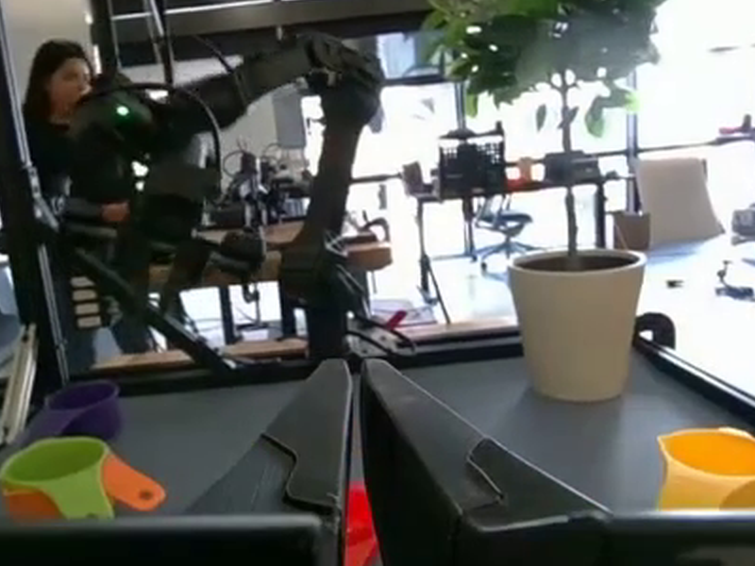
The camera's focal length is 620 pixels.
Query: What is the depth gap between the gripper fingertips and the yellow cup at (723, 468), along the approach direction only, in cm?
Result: Something like 25.5cm.
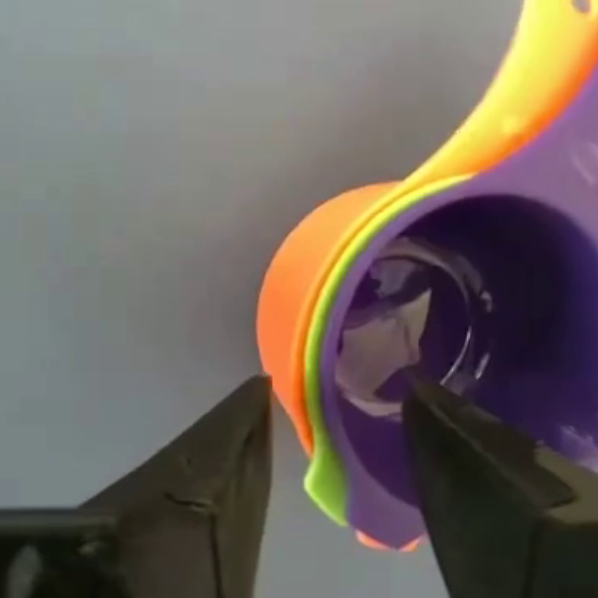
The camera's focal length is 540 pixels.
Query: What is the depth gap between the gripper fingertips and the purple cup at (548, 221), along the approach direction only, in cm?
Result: Something like 0.9cm.
